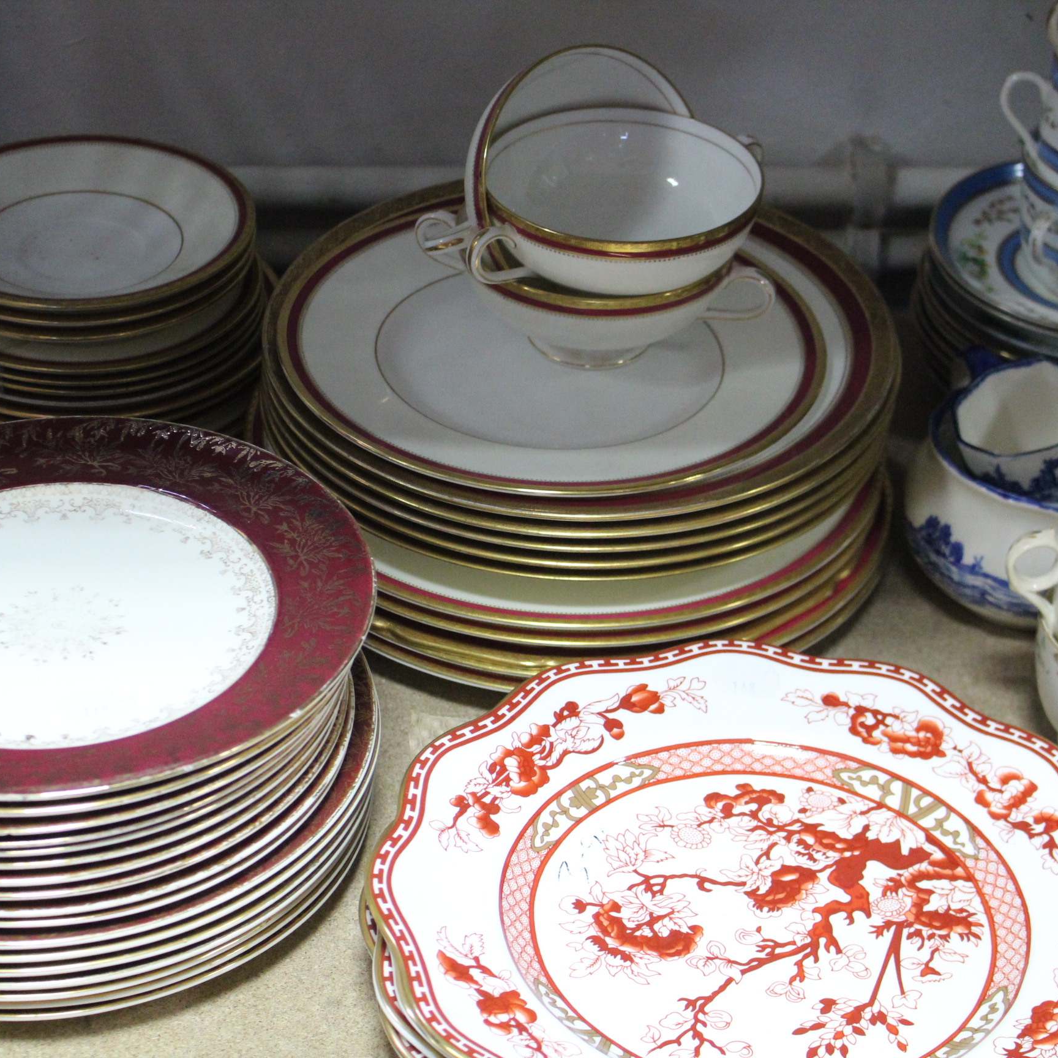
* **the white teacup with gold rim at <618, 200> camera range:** 40.1 inches.
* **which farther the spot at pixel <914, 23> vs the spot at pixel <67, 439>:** The spot at pixel <914, 23>.
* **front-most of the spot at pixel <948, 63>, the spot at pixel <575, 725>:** The spot at pixel <575, 725>.
